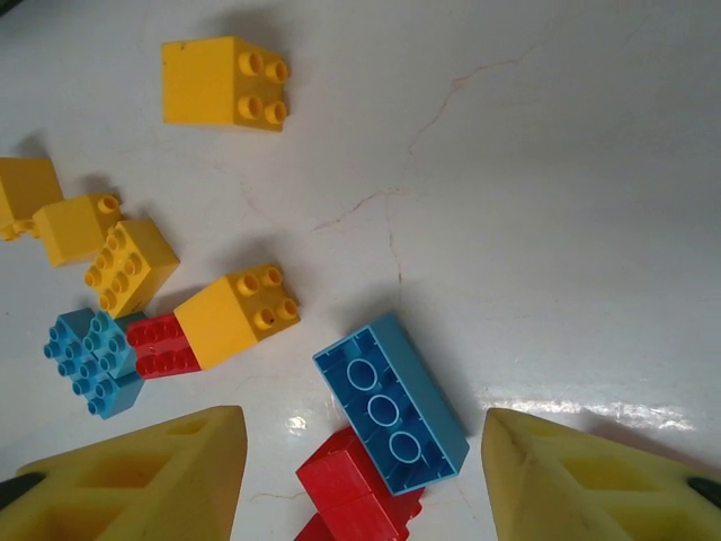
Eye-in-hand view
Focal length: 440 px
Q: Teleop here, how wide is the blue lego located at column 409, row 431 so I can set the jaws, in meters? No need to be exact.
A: 0.04 meters
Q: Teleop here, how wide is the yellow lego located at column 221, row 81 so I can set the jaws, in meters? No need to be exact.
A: 0.03 meters
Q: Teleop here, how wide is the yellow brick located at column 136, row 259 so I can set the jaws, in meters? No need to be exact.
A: 0.04 meters
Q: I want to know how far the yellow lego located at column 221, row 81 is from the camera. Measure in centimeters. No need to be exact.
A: 17 centimeters
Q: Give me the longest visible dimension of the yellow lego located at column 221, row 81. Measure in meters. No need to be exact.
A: 0.05 meters
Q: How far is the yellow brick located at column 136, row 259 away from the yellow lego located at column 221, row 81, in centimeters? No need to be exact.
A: 11 centimeters
